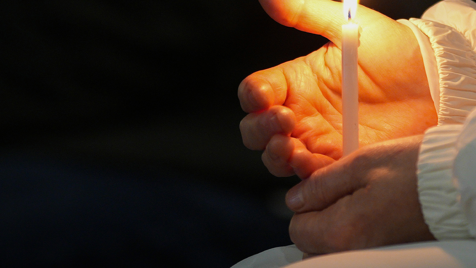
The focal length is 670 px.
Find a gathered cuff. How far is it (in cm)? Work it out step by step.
Position in the image: (440, 184)
Endpoints: (436, 127), (446, 238)
Apparent size = √((446 − 436)² + (238 − 127)²) = 111 px
Real size ≈ 6.9 cm
Distance = focal length × real size / apparent size = 670 × 6.9 / 111 = 41.6 cm
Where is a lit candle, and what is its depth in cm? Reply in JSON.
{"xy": [350, 62], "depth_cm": 47.9}
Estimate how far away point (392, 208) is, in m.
0.436
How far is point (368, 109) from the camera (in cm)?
65.4
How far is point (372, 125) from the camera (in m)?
0.645
